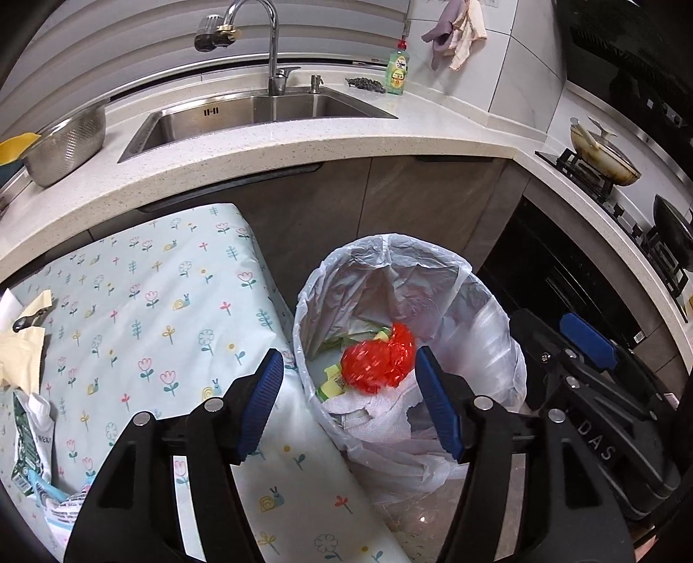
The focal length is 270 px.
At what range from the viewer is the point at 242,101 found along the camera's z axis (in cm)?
61.7

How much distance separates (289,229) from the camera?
18.92 inches

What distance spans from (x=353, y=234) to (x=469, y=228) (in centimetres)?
48.8

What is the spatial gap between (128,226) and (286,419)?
0.353 m

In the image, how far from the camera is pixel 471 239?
2.935 ft

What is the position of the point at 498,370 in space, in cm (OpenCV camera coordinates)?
(16.9, 9.9, 25.1)

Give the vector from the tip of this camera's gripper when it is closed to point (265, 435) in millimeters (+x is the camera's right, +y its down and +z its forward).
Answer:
(-59, 77, 32)

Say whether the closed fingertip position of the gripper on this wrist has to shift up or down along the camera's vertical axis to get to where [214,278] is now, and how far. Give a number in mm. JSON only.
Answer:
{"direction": "up", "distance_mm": 38}

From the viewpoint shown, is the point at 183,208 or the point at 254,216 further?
the point at 254,216

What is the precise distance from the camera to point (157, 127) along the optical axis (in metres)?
0.473

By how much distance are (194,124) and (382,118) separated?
0.544 m

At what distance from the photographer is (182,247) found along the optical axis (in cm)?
27.3

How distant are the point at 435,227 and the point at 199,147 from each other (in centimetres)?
62.2

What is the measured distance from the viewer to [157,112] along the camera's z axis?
1.653 feet

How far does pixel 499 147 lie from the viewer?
0.563 meters

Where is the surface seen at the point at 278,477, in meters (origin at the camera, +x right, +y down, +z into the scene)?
(-0.048, 0.137, 0.144)

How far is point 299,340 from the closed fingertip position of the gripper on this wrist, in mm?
85

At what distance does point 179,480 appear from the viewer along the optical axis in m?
0.125

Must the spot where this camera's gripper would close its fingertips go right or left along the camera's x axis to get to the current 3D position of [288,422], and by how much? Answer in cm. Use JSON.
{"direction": "left", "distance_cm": 4.3}

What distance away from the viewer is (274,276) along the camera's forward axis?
55.1 cm

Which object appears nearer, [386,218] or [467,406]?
[467,406]

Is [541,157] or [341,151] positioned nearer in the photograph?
[341,151]

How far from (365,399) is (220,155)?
0.388 meters

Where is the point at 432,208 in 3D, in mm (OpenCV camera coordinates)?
(222, -188, 651)

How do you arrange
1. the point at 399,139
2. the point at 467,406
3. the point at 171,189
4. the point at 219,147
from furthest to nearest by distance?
the point at 399,139, the point at 219,147, the point at 171,189, the point at 467,406

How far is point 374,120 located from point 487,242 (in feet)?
1.989

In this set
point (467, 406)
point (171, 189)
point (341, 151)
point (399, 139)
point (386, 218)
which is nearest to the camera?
point (467, 406)
